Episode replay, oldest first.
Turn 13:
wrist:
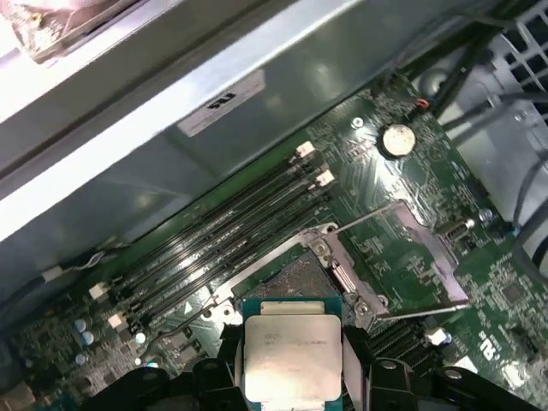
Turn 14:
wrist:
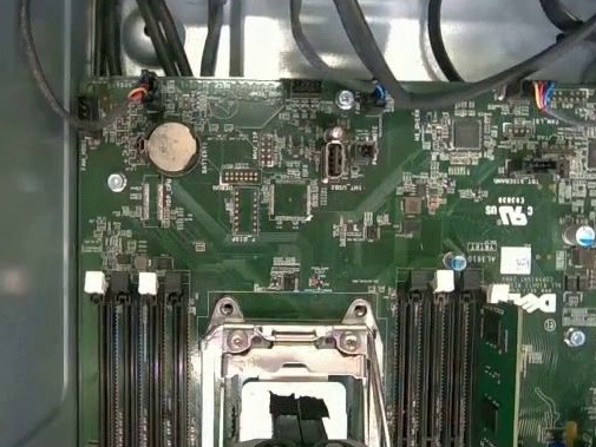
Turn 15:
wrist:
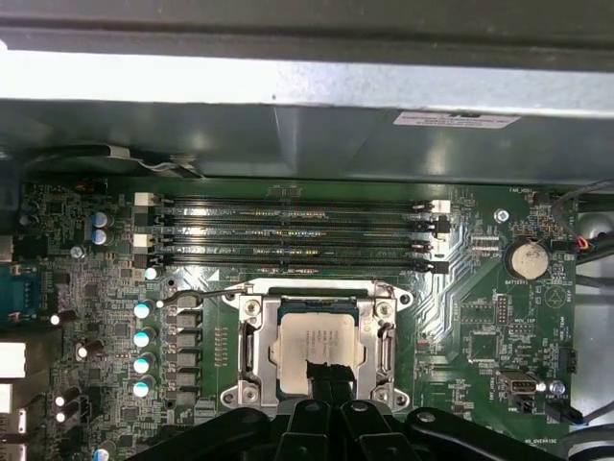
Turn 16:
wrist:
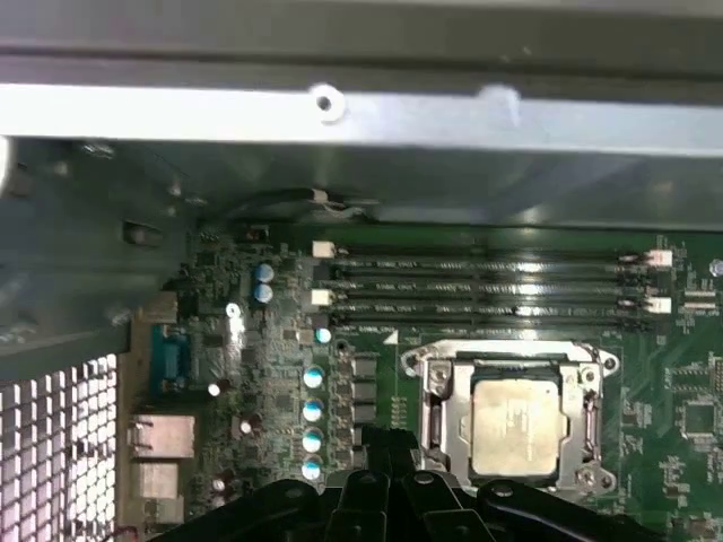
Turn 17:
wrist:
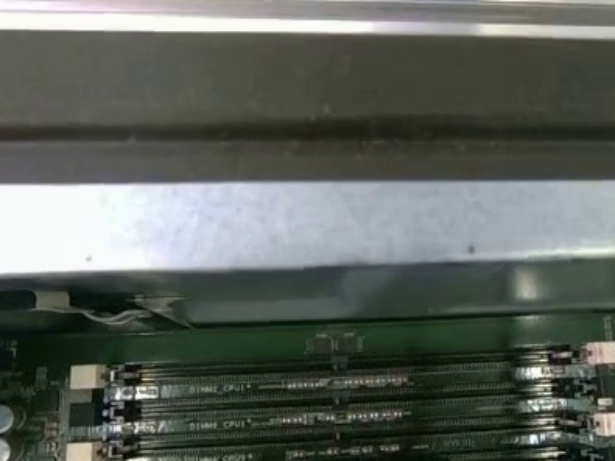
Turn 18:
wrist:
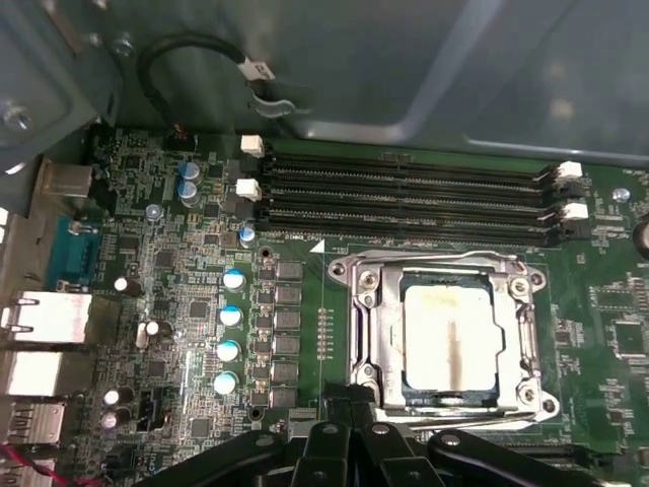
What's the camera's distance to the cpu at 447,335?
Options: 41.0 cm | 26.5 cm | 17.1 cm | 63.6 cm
17.1 cm

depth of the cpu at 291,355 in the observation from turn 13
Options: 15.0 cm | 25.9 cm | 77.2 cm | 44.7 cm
15.0 cm

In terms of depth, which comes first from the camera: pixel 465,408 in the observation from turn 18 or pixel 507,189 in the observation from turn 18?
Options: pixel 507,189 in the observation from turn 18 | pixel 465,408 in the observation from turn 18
pixel 465,408 in the observation from turn 18

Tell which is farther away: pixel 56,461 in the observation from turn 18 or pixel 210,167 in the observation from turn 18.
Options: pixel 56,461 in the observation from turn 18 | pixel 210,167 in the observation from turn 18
pixel 210,167 in the observation from turn 18

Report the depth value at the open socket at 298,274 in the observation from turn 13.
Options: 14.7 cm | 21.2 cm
21.2 cm

